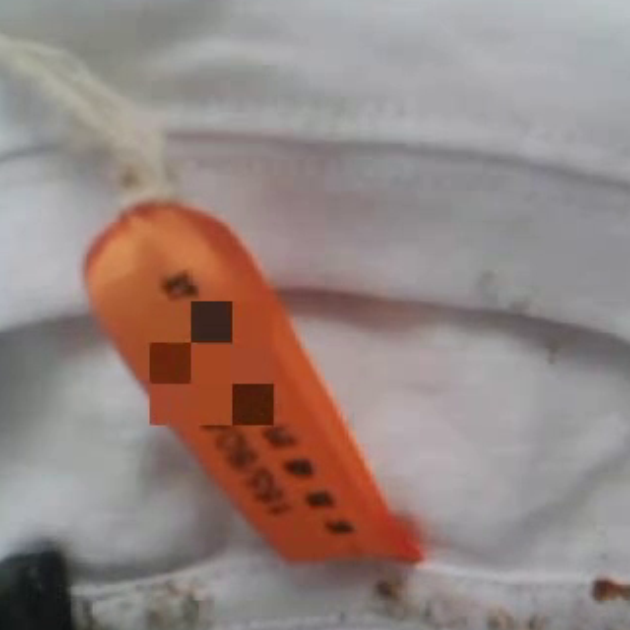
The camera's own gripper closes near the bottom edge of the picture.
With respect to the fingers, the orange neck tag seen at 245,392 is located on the left.
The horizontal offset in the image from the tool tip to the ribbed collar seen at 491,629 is 4 mm right.
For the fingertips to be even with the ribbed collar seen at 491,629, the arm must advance 6 mm.
